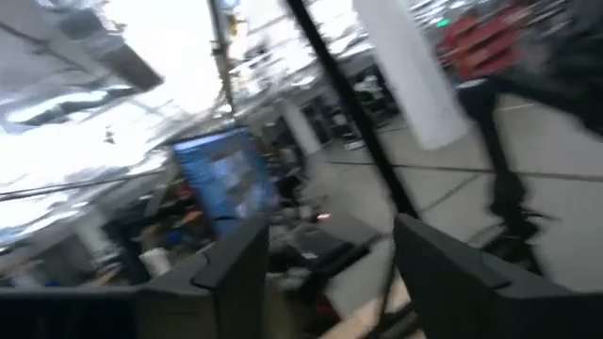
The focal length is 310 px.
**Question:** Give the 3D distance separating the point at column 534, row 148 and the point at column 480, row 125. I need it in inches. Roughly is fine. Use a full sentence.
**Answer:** In the real scene, the point at column 534, row 148 and the point at column 480, row 125 are separated by 121 in, point to point.

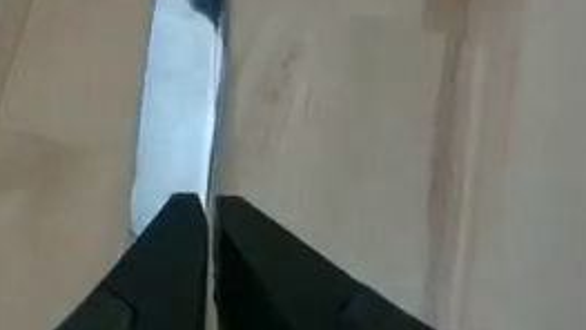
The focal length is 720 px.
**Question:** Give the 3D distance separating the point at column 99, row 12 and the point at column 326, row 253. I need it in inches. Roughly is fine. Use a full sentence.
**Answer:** In the real scene, the point at column 99, row 12 and the point at column 326, row 253 are separated by 3 in, point to point.

